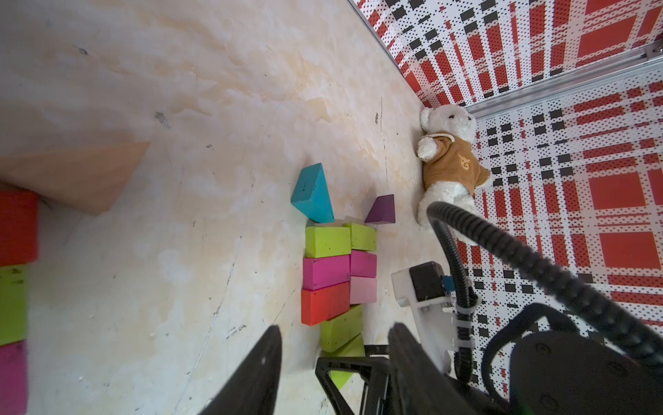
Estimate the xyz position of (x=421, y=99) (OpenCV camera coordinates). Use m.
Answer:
(0.242, -0.277, 0.651)

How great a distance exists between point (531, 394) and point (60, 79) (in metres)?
0.28

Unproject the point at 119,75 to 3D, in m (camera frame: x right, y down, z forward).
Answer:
(-0.132, -0.074, 0.142)

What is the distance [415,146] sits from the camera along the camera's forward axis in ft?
1.73

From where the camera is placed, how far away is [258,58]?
22.3 cm

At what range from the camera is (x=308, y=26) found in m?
0.28

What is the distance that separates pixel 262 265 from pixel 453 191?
437 millimetres

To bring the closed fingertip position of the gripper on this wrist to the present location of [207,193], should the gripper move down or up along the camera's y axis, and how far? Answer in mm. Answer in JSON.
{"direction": "up", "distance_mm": 59}

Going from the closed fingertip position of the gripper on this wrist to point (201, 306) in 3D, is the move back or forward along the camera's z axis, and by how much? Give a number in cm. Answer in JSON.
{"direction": "forward", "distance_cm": 6.8}

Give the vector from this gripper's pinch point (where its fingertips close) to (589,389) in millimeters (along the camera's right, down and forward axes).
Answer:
(118, 30, 12)

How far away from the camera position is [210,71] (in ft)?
0.61

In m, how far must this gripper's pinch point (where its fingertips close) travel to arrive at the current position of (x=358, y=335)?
0.20

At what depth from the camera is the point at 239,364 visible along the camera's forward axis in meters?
0.18

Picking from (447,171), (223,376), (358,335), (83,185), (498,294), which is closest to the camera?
(83,185)

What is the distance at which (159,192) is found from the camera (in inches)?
5.95

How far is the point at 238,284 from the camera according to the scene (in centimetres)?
18.5

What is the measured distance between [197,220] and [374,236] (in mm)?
221

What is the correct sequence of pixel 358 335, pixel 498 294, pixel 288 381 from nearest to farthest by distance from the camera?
pixel 288 381 < pixel 358 335 < pixel 498 294

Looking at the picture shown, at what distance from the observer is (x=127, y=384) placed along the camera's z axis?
0.13 m

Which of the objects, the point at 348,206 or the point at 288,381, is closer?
the point at 288,381

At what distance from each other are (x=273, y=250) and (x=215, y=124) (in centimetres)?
11.0

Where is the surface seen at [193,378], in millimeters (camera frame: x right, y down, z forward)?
(-94, 108, 155)

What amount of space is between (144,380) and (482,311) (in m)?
0.71

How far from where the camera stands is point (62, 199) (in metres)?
0.10

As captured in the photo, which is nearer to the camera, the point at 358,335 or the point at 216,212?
the point at 216,212

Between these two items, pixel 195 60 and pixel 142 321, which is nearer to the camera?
pixel 142 321

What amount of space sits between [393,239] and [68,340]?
36.6 centimetres
